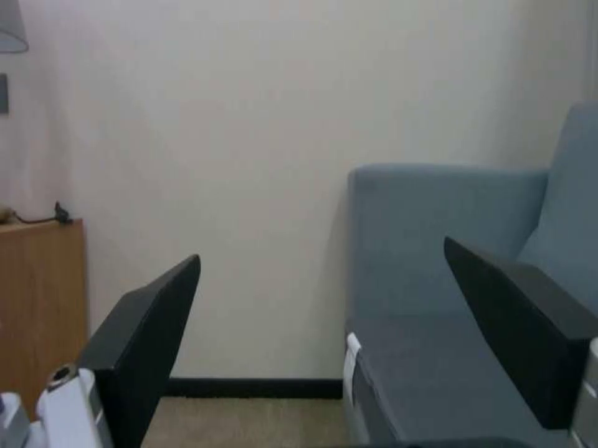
Q1. quick q: point (16,190) under 680 mm from the cam?
A1. Nope

Q2. How far is point (134,114) from where the picture was taken? Report lengths in mm.
A2. 937

Q3. If I'm looking through this camera, how far away is point (72,286)? Report lengths in mm.
A3. 888

Q4. From the camera, how far is point (55,139)? Report lengths in mm.
A4. 936

